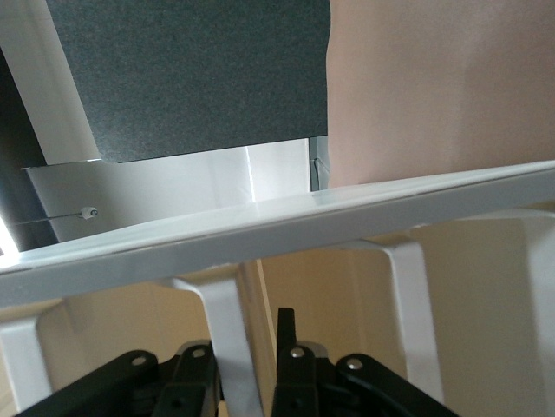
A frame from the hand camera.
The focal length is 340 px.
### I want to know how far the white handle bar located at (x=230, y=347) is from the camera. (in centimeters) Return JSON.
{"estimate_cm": 11.4}

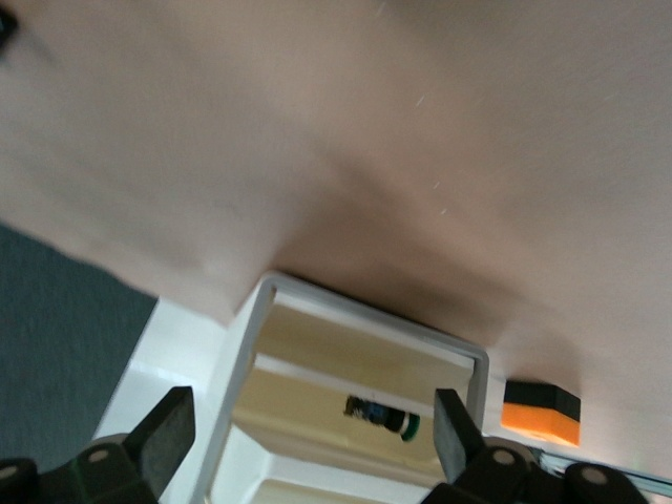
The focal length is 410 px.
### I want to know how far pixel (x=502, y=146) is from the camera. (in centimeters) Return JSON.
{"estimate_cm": 18.3}

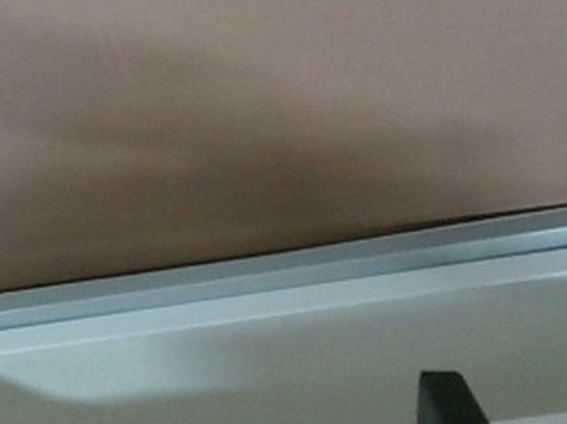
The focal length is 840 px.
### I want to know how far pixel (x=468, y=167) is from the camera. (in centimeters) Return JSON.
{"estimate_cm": 29.2}

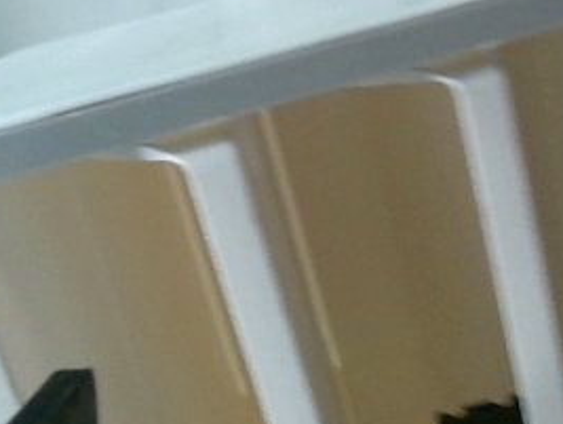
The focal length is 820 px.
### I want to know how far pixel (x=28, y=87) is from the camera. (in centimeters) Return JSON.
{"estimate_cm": 25.7}

